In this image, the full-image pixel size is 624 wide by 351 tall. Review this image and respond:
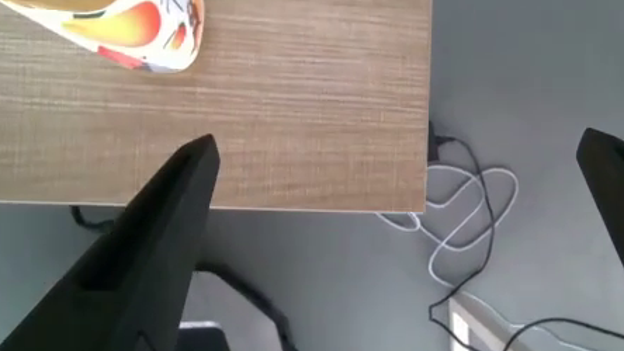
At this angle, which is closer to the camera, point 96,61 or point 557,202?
point 96,61

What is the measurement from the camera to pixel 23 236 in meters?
1.032

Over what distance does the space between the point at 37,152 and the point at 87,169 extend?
0.109 ft

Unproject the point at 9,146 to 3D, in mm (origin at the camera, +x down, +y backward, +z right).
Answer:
(-19, -316, -193)

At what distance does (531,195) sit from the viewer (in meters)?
1.072

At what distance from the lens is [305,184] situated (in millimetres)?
319

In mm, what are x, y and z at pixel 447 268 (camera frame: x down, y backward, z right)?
(221, -1062, 322)

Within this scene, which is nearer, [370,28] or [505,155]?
[370,28]

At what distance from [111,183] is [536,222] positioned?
1.018m

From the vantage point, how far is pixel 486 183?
3.507 feet

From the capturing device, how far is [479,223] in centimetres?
106.4

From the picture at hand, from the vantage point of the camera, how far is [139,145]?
1.040 feet

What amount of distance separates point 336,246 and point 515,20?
70.0 cm

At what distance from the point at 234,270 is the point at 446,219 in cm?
50.1

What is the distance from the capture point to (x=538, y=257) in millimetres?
1068

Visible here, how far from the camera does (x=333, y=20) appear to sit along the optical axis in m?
0.319

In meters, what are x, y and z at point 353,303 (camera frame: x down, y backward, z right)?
(0.296, -1.058, 0.099)

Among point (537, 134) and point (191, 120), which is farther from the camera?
point (537, 134)

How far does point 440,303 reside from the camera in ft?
3.474

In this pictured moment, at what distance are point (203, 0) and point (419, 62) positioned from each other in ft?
0.496

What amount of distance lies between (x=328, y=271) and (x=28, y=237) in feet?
2.090
